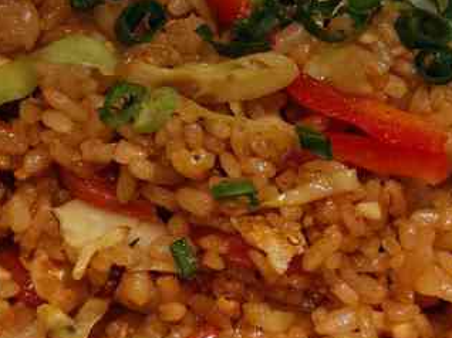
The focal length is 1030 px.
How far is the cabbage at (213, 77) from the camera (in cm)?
17.5
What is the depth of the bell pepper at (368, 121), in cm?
17.5
